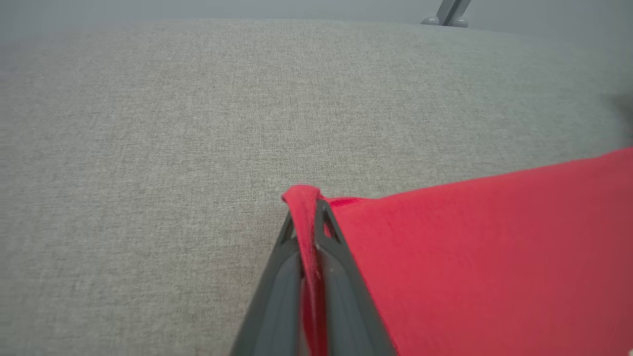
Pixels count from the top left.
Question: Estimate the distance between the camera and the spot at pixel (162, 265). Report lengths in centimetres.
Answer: 11.1cm

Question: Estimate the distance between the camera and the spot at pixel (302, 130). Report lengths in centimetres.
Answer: 15.5cm

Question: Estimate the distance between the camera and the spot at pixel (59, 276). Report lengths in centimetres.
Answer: 10.6cm

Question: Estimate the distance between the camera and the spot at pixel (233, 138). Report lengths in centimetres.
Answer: 14.9cm

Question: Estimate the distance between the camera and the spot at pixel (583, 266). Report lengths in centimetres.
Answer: 11.6cm

